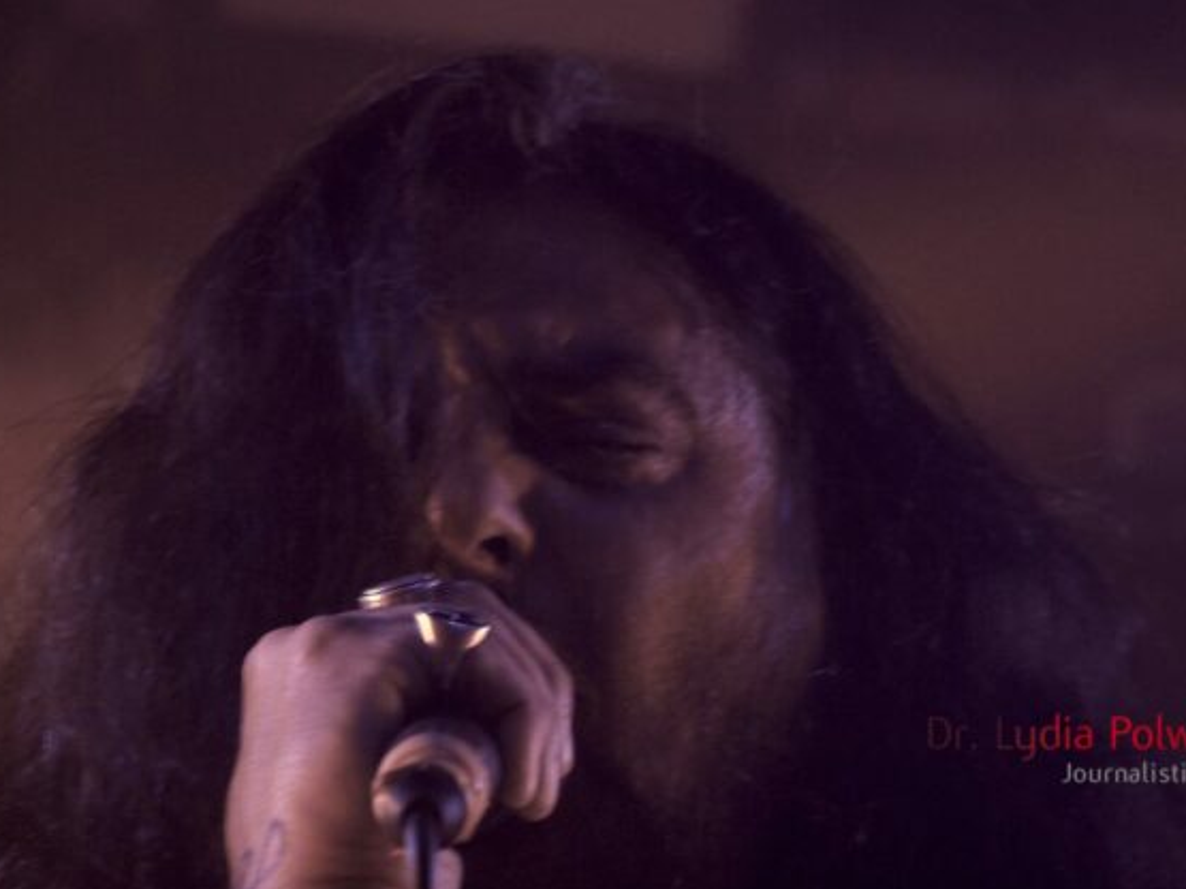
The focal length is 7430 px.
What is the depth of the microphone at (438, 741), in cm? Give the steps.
Edges: (425, 574), (443, 843)
Actual size across the line of sight ≈ 7.0 cm
Size in pixels = √((443 - 425)² + (843 - 574)²) = 270 px
Distance = focal length × actual size / size in pixels = 7430 × 7.0 / 270 = 192.6 cm
